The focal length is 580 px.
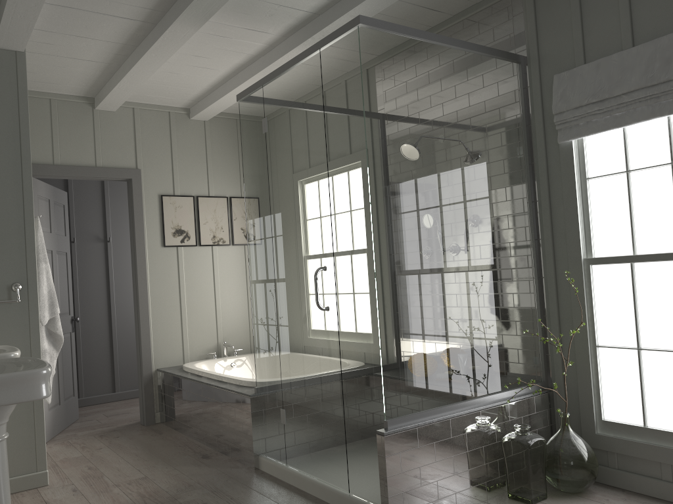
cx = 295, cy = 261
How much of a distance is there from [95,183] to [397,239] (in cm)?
431

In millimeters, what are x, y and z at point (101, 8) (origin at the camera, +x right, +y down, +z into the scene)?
(-1110, -1450, 3325)

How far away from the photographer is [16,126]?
3577 millimetres

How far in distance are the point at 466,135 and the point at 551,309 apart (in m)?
1.08

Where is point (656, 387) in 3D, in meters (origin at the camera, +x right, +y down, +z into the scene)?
(1.74, 0.61, 2.80)

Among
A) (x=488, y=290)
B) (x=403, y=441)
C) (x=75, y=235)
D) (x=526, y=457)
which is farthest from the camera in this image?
(x=75, y=235)

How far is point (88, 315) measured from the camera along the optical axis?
5.99m

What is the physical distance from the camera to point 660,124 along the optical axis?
2.77m

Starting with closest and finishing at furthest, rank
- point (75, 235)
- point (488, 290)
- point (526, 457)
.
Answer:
1. point (526, 457)
2. point (488, 290)
3. point (75, 235)

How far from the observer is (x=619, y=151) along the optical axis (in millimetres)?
2937

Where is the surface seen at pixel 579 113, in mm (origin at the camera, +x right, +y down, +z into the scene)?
(1460, -762, 2990)

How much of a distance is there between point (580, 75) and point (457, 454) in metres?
2.03

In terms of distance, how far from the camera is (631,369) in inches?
114

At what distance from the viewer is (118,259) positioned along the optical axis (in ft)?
20.3

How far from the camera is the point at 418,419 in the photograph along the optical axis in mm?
2716

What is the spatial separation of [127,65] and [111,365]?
10.8ft

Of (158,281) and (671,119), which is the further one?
(158,281)

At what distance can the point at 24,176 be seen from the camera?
141 inches

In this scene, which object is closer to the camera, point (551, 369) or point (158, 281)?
point (551, 369)

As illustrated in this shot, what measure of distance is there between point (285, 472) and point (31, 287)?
1.90 metres

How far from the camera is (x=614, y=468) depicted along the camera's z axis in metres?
2.97

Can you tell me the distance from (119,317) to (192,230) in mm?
1577
